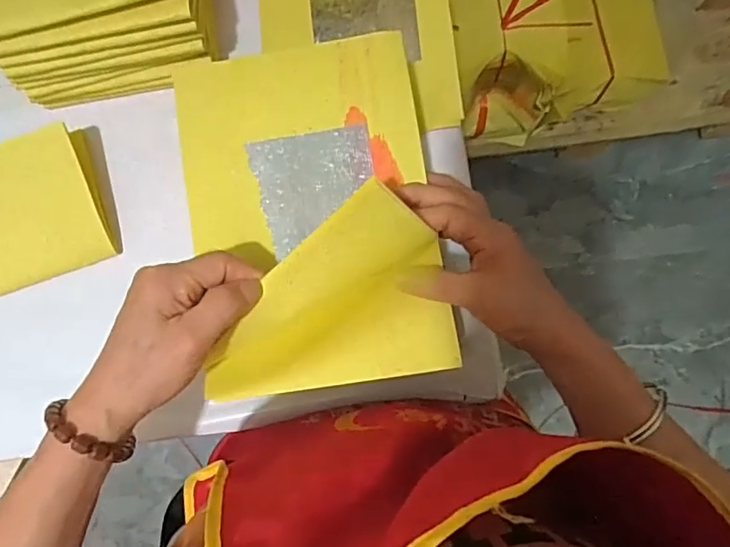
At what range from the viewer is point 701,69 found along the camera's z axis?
1.34 meters

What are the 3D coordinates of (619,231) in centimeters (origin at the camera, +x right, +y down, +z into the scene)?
(59.7, -10.0, 135.6)

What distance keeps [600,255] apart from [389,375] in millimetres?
1171

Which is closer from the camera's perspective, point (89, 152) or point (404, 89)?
point (404, 89)

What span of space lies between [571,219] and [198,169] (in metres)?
1.19

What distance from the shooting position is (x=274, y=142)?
0.36 meters

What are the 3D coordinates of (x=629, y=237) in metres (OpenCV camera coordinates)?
(0.620, -0.085, 1.358)

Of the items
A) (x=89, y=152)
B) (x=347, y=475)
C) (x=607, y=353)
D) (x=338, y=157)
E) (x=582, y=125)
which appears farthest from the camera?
(x=582, y=125)

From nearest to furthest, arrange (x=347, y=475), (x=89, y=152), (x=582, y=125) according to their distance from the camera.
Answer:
(x=347, y=475), (x=89, y=152), (x=582, y=125)

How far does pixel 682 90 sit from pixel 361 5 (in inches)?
45.84

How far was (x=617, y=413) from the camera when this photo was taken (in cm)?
32.8

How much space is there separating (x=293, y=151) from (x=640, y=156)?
1.28 metres

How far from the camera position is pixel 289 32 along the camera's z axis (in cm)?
47.1

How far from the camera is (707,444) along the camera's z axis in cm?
136.7

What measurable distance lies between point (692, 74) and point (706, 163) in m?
0.21

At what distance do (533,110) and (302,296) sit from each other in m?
0.89

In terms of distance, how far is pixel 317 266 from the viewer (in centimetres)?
30.5

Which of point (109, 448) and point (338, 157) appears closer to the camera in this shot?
point (109, 448)

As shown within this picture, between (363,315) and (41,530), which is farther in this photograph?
(363,315)

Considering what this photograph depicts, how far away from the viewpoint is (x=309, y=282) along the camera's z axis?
12.17 inches

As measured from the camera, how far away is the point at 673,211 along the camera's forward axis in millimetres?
1412

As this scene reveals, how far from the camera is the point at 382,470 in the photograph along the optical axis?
25.4 cm

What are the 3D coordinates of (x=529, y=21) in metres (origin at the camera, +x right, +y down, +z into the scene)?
(0.277, -0.430, 0.962)
